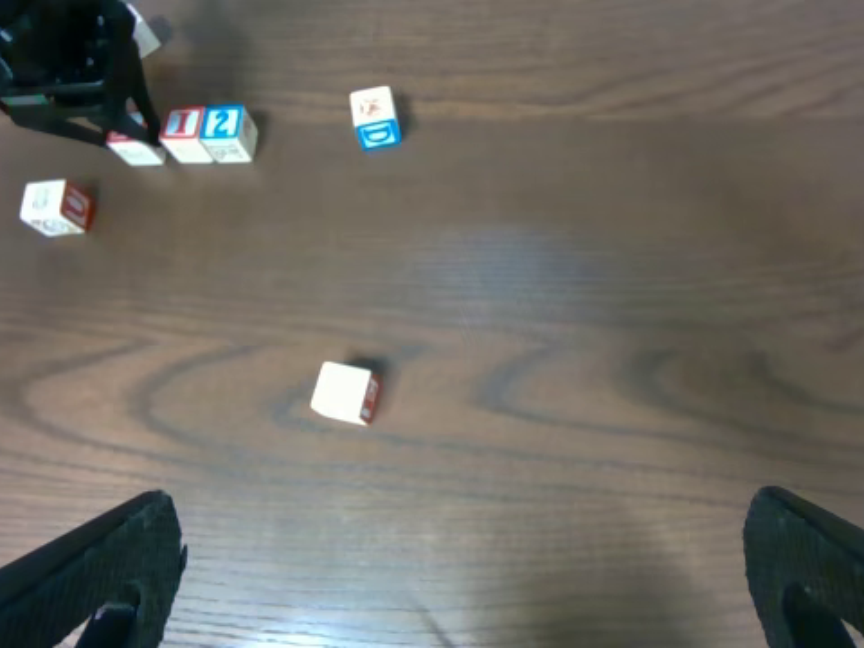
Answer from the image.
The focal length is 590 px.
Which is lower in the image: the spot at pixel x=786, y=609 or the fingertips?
the spot at pixel x=786, y=609
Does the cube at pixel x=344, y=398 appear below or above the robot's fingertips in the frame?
above
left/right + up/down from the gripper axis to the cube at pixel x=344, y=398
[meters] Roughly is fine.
left by 0.07, down by 0.12
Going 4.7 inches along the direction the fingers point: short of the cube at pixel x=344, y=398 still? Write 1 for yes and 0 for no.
1
